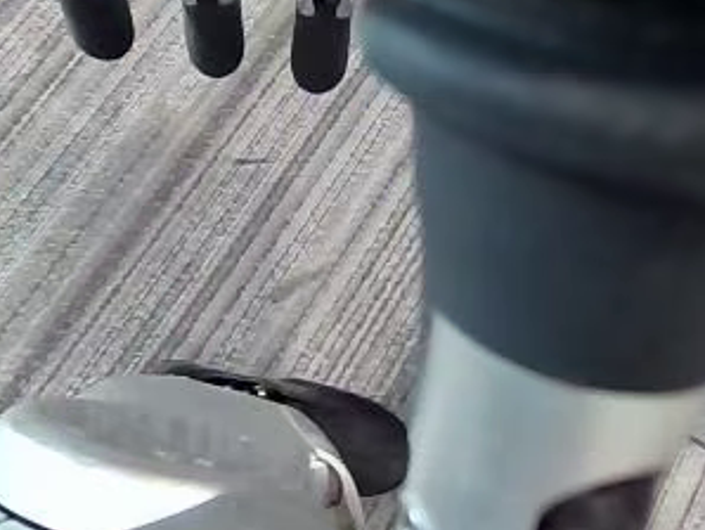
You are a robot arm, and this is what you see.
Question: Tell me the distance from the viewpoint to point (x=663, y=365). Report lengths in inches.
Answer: 2.6 in.

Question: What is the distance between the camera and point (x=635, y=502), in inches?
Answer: 3.5 in.

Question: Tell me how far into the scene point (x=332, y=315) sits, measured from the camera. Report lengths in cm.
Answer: 52.4 cm.

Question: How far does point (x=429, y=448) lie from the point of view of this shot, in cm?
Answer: 7.9 cm.

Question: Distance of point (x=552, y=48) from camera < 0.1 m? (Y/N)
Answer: Y.

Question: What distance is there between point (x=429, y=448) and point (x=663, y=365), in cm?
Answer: 2.5 cm.

